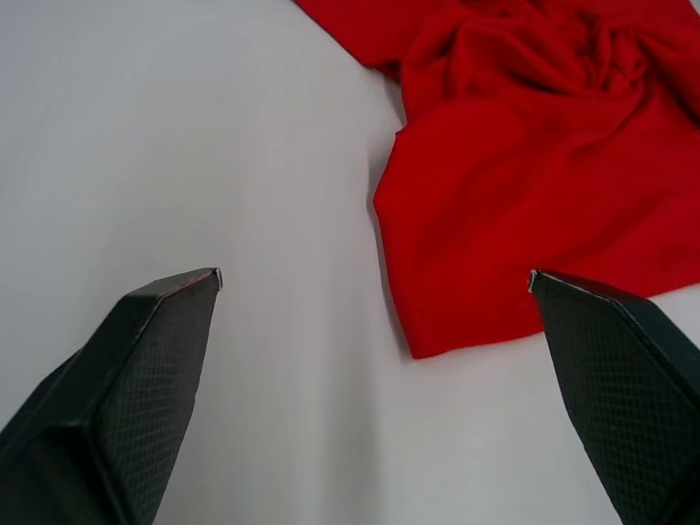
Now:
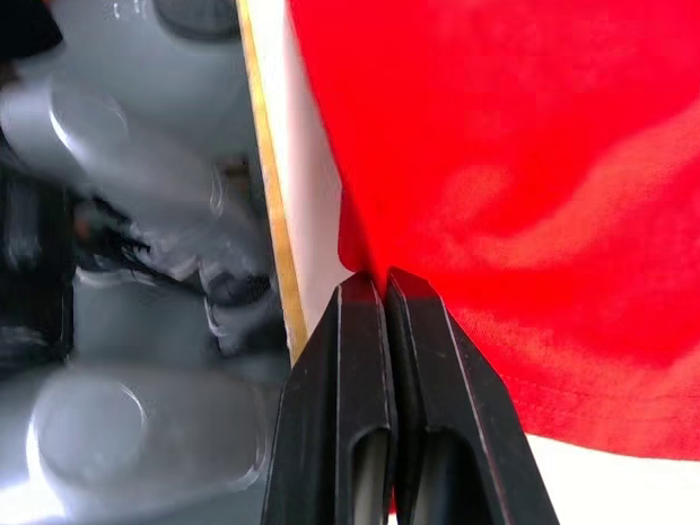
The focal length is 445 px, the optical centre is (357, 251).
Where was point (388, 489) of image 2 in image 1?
on the gripper
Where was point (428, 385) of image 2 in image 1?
on the gripper
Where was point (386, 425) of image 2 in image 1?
on the gripper
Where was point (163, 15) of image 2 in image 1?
out of view
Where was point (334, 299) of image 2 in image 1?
on the gripper
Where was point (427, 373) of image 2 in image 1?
on the gripper
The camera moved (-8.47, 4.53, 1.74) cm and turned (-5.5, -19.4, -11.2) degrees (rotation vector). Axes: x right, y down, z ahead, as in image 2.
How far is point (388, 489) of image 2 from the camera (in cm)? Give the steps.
In image 1: it moves with the camera, so can't triangulate
Depth ≈ 6.1 cm
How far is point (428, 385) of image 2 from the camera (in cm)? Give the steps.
In image 1: it moves with the camera, so can't triangulate
Depth ≈ 6.1 cm
